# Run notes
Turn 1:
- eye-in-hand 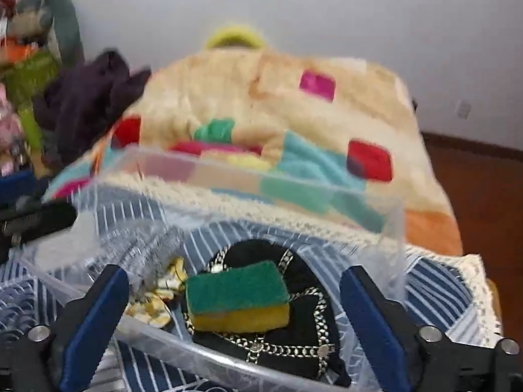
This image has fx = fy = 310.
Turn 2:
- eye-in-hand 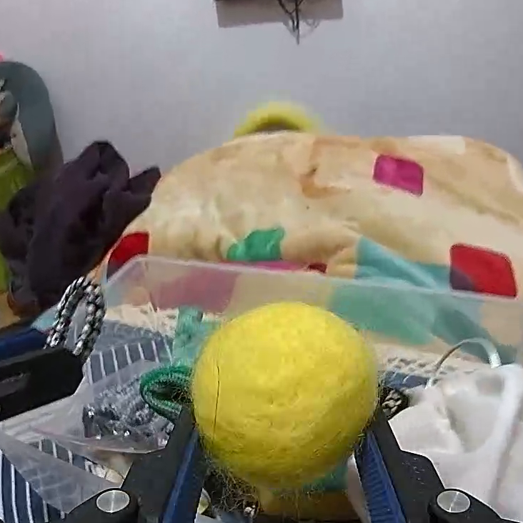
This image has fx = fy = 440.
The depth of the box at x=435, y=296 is 0.228 m.
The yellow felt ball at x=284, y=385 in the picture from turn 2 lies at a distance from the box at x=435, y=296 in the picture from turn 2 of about 0.156 m.
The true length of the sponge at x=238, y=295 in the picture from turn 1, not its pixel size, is 0.063 m.
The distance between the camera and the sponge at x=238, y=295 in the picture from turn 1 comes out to 0.186 m.
